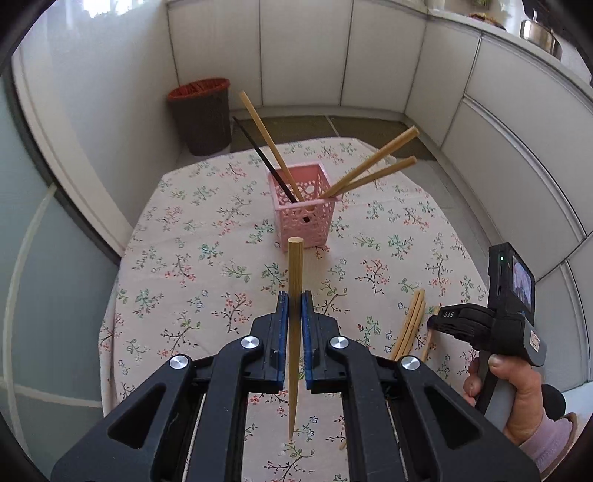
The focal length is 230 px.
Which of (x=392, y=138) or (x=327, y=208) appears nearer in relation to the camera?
(x=327, y=208)

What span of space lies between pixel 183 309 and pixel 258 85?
103.9 cm

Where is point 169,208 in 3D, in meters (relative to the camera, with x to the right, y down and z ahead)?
(-0.238, -0.063, 0.377)

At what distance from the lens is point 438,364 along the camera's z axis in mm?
238

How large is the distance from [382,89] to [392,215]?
99.7cm

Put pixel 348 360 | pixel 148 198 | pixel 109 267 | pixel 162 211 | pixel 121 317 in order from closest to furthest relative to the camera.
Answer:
pixel 348 360
pixel 121 317
pixel 109 267
pixel 162 211
pixel 148 198

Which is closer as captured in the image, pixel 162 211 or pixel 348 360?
pixel 348 360

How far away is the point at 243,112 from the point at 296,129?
0.297m

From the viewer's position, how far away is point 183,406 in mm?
47

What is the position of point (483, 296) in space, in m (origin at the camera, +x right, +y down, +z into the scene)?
(0.321, 0.093, 0.290)

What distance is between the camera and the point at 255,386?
6.2 cm

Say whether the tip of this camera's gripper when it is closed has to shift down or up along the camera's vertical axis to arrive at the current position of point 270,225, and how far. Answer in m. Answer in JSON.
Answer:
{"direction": "up", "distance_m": 0.061}

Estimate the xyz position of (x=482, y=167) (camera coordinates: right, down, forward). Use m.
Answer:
(0.725, -0.296, 0.636)

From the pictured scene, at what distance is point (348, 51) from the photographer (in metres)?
0.768

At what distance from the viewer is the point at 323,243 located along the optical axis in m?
0.339

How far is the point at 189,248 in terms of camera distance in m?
0.332

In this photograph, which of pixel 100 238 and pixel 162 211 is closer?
pixel 100 238

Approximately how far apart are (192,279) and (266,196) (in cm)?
18.7

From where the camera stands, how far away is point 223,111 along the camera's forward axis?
778 millimetres

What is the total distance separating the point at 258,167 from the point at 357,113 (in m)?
0.974

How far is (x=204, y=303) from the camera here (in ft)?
0.929

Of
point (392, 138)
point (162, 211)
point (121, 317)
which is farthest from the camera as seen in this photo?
point (392, 138)

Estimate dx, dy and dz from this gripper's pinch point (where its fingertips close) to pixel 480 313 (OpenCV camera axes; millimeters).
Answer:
(158, 26, 12)

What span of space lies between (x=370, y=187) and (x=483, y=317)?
330 millimetres

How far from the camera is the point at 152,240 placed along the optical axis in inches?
13.32

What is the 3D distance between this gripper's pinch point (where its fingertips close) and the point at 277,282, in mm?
179

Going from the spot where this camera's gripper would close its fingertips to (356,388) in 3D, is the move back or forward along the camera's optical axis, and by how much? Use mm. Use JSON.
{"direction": "back", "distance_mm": 76}
